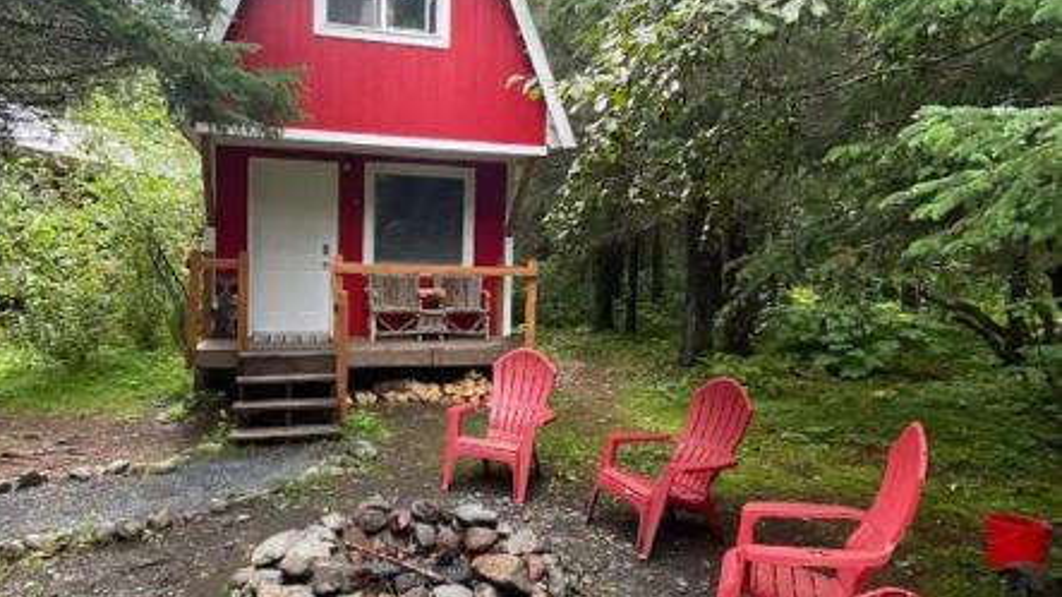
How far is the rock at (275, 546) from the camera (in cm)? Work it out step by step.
Edges: (251, 564), (297, 530)
Actual size ~ 31.1 cm
Size in pixels = sqrt((297 - 251)**2 + (564 - 530)**2) = 57 px
Focal length ~ 820 px
Depth = focal length * actual size / size in pixels = 820 * 31.1 / 57 = 447.4 cm
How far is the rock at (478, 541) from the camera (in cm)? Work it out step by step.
Edges: (463, 538), (498, 538)
Actual size ~ 19.2 cm
Size in pixels = 498 - 463 = 35 px
Depth = focal length * actual size / size in pixels = 820 * 19.2 / 35 = 449.8 cm
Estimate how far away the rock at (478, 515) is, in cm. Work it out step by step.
Edges: (452, 513), (498, 515)
Actual size ~ 26.1 cm
Size in pixels = sqrt((498 - 452)**2 + (515 - 513)**2) = 46 px
Depth = focal length * actual size / size in pixels = 820 * 26.1 / 46 = 465.3 cm
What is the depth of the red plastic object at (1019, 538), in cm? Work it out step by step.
Edges: (984, 539), (1052, 539)
Actual size ~ 32.4 cm
Size in pixels = 1052 - 984 = 68 px
Depth = focal length * actual size / size in pixels = 820 * 32.4 / 68 = 390.7 cm
